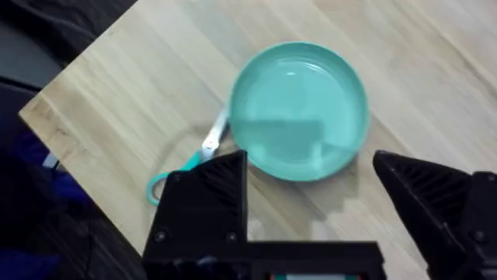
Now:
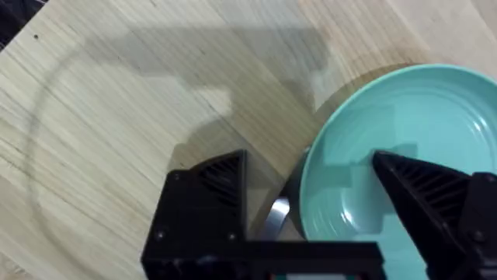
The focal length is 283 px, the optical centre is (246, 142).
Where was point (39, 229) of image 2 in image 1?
[99, 130]
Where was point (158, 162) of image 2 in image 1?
[159, 99]
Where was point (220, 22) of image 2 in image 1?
[195, 34]
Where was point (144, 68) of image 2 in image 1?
[157, 54]
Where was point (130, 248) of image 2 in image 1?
[141, 143]
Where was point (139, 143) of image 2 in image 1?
[151, 89]
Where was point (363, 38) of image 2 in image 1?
[266, 40]
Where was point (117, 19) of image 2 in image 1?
[148, 33]
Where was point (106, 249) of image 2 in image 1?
[129, 143]
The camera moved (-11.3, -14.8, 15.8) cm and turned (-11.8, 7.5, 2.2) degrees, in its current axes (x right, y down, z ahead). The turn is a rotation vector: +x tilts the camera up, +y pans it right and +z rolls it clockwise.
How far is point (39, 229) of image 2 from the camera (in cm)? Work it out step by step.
Same point in image 1: (99, 130)
Lens distortion: small
With the camera's turn undone = (99, 130) rotated by (11.8, -7.5, -2.2) degrees = (41, 74)
Shift in y = 74 - 229 = -155 px
Pixels from centre = 74 - 142 = -68 px
Depth = (focal length * move down - pixels from centre * move ahead) / shift = (283 * (-14.8) - (-68) * 15.8) / (-155) = (-4188.4 - (-1074.4)) / (-155) = -3114 / (-155) = 20.1 cm
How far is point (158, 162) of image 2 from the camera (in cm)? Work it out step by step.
Same point in image 1: (159, 99)
Lens distortion: small
With the camera's turn undone = (159, 99) rotated by (11.8, -7.5, -2.2) degrees = (107, 37)
Shift in y = 37 - 162 = -125 px
Pixels from centre = 37 - 142 = -105 px
Depth = (focal length * move down - pixels from centre * move ahead) / shift = (283 * (-14.8) - (-105) * 15.8) / (-125) = (-4188.4 - (-1659)) / (-125) = -2529.4 / (-125) = 20.2 cm
